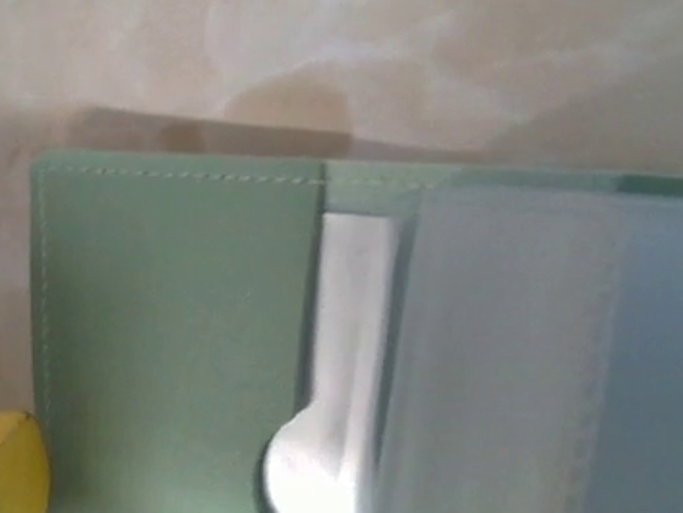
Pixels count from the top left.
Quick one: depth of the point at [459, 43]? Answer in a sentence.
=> The point at [459, 43] sits 119 millimeters from the camera.
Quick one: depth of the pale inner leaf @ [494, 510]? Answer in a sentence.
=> The pale inner leaf @ [494, 510] sits 84 millimeters from the camera.
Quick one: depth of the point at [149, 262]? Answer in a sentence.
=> The point at [149, 262] sits 134 millimeters from the camera.
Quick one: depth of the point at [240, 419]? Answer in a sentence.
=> The point at [240, 419] sits 127 millimeters from the camera.
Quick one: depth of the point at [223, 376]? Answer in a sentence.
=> The point at [223, 376] sits 128 millimeters from the camera.
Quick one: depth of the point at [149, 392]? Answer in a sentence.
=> The point at [149, 392] sits 136 millimeters from the camera.
